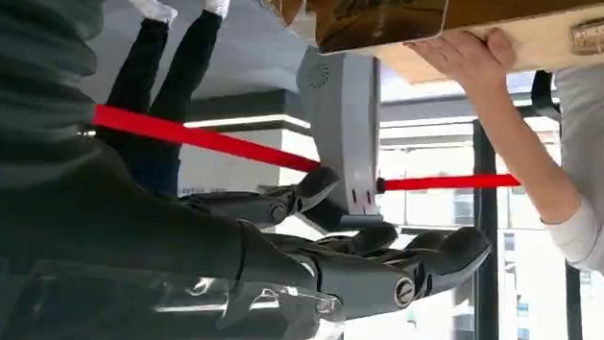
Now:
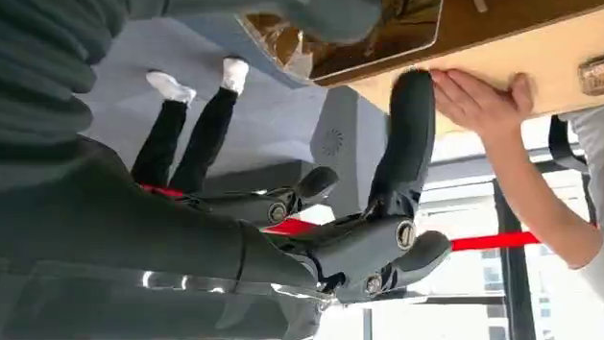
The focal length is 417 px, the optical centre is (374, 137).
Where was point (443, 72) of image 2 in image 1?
hidden
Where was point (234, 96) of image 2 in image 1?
[218, 20]
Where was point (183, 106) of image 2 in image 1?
[164, 26]
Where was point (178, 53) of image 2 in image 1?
out of view
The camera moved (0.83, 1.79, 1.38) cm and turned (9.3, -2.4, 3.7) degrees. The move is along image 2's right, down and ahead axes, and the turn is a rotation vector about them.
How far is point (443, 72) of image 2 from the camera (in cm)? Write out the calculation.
Same point in image 1: hidden, so can't triangulate
Estimated depth ~ 51.3 cm
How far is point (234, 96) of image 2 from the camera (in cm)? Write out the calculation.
Same point in image 1: (218, 20)
Lens distortion: small
Without the rotation = (218, 20) rotated by (-9.3, 2.4, -3.7) degrees = (237, 101)
Disparity in y = 101 - 96 = 5 px, too small to triangulate
Estimated depth ~ 196.1 cm
